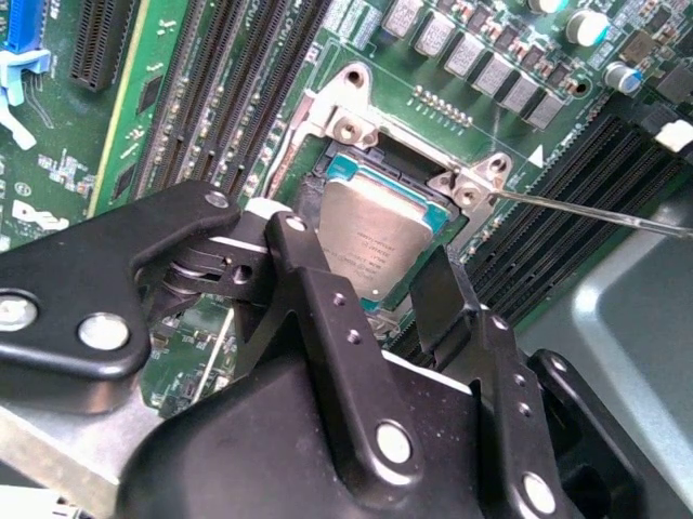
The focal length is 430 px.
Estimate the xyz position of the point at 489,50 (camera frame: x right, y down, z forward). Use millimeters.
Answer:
(41, -59, 121)

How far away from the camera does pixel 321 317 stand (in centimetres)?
7.6

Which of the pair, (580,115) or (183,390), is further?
(183,390)

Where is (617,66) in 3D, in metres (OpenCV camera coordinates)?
(0.080, -0.056, 0.124)

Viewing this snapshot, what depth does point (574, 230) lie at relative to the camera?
0.513 feet

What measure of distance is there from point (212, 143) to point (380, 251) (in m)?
0.067

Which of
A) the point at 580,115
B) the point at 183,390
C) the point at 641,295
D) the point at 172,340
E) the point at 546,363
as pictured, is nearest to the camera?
the point at 546,363

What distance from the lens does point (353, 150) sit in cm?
13.7

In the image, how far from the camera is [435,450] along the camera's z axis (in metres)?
0.072

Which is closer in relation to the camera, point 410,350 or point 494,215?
point 494,215

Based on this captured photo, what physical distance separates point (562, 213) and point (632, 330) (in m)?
0.049

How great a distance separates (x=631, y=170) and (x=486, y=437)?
4.41 inches

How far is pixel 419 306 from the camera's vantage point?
0.465ft

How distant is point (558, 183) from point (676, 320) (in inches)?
2.36

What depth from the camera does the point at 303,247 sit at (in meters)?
0.101

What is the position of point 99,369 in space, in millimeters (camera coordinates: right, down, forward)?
(-32, 15, 56)

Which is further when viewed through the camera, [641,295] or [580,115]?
[641,295]

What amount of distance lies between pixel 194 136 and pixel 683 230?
0.132 m

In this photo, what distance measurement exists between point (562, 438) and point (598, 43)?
0.109m

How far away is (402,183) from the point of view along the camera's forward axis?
14.3 centimetres

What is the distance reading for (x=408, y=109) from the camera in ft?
0.437

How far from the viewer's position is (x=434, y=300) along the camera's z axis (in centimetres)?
13.5

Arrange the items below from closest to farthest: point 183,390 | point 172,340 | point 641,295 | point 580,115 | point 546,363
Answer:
point 546,363, point 580,115, point 641,295, point 172,340, point 183,390
